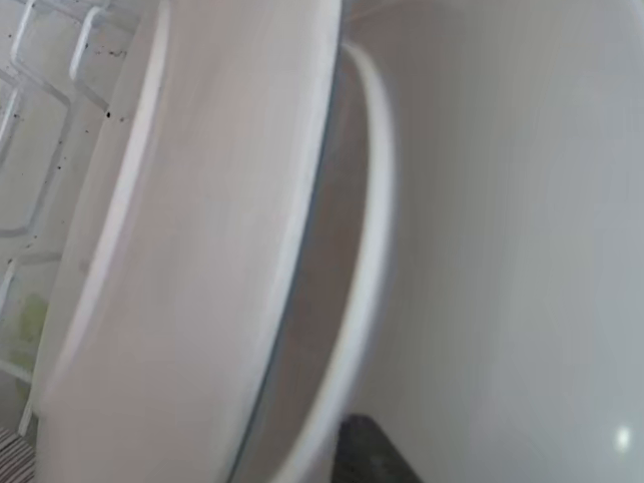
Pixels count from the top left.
The surface at 358,275 is how far from the camera? A rough figure will do. Use a full sentence.
From the viewpoint of this photo, the surface at 358,275 is 134 mm away.
Which sits further from the lens, the surface at 471,129 or the surface at 20,4? Use a full sentence.
Depth comparison of the surface at 20,4 and the surface at 471,129: the farther is the surface at 20,4.
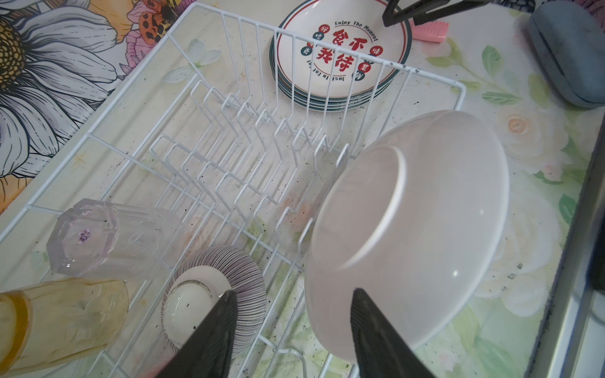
The surface at 532,236 is how far from the camera? A rough figure will do. Use a full sentence.
From the viewpoint of this photo, the surface at 532,236 is 246 mm away.
Which sits further from the lens, the surface at 418,66 or the surface at 237,363? Use a full sentence.
Depth comparison of the surface at 237,363 and the surface at 418,66: the farther is the surface at 418,66.
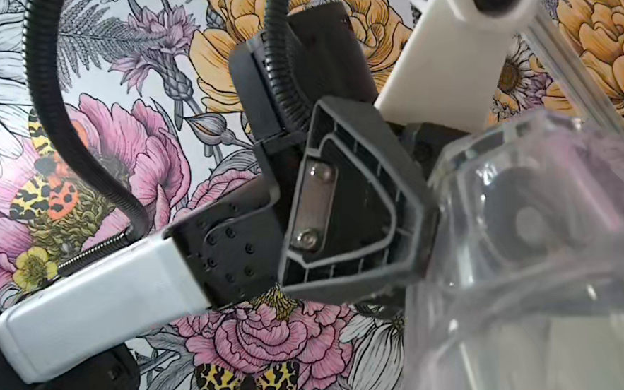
The surface at 622,99 is how far from the camera? A rough figure will do. Use a full sentence.
From the viewpoint of this photo, the surface at 622,99 is 696 mm away.
Which sits further from the lens, the surface at 114,33 or the surface at 84,282? Use a full sentence.
Depth comparison of the surface at 84,282 and the surface at 114,33: the farther is the surface at 114,33.
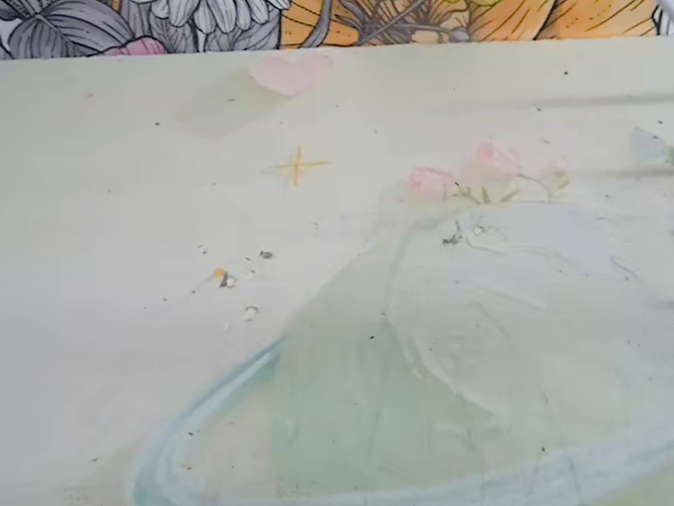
The surface at 526,73 is how far from the camera? A rough figure will do. Use a full sentence.
From the viewpoint of this photo, the surface at 526,73 is 395 mm away.
